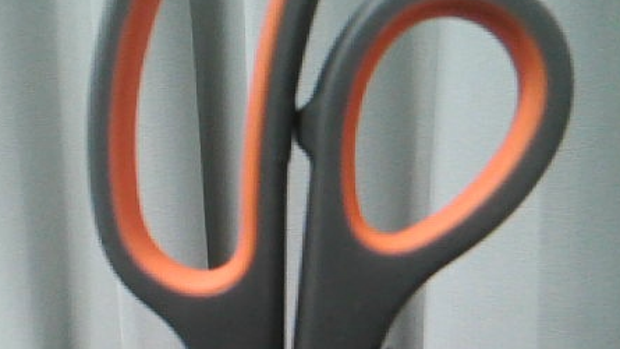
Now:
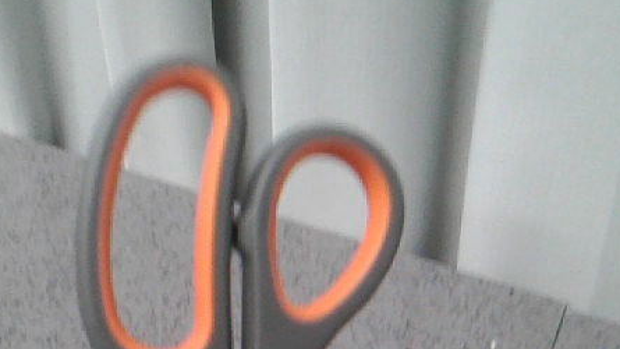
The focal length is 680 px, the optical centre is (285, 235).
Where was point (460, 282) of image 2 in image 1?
out of view
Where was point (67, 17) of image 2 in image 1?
[90, 301]
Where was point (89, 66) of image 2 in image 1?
[106, 340]
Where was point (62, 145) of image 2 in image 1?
out of view
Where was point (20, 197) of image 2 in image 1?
out of view
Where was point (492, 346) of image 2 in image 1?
out of view
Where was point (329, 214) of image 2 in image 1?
out of view
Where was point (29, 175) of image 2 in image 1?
out of view
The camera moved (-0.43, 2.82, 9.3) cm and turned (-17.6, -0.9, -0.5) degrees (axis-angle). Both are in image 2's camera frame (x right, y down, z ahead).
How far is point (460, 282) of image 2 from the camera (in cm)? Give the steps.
Match in image 1: out of view, so can't triangulate
Estimated depth ≈ 37.5 cm
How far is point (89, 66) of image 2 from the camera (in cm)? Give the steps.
Match in image 1: (106, 340)
Lens distortion: small
With the camera's turn undone = (106, 340) rotated by (17.6, 0.9, 0.5) degrees = (117, 128)
Disparity in y = 128 - 66 = 62 px
Pixels from centre = 128 - 235 = -107 px
Depth = (focal length * move down - pixels from centre * move ahead) / disparity = (680 * 2.82 - (-107) * 9.3) / 62 = (1917.6 - (-995.1)) / 62 = 2912.7 / 62 = 47.0 cm
